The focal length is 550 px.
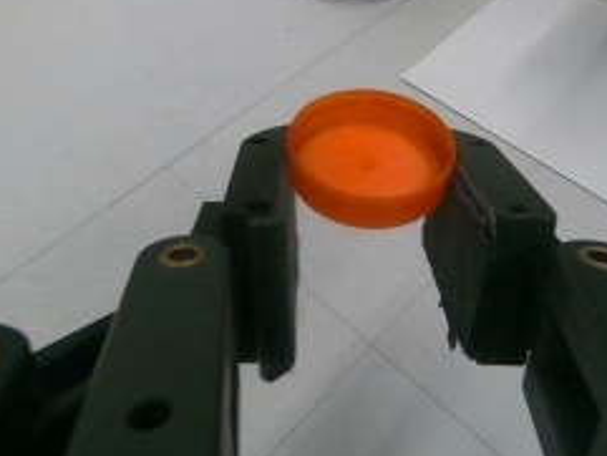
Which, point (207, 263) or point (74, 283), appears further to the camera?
point (74, 283)

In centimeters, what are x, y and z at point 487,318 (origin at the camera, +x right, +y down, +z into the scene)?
(3.0, 1.5, 8.7)

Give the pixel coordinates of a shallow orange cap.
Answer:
(371, 159)

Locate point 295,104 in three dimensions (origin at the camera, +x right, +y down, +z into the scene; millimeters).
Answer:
(-3, -46, 206)

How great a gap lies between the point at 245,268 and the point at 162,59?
16.0 cm

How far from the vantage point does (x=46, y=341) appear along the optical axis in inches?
6.09

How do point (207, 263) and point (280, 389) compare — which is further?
point (280, 389)

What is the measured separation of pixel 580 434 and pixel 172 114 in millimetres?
171

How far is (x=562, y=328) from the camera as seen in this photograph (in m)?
0.073

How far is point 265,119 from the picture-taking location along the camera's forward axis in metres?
0.202

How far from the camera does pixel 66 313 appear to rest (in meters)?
0.160

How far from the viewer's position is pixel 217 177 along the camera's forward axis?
18.7 centimetres

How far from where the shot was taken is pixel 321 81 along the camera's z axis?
0.213 meters

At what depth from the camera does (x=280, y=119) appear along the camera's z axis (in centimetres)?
20.2

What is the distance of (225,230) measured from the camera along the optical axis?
83mm

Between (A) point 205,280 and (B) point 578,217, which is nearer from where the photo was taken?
(A) point 205,280

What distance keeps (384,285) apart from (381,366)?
0.083ft

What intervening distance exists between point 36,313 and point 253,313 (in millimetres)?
102
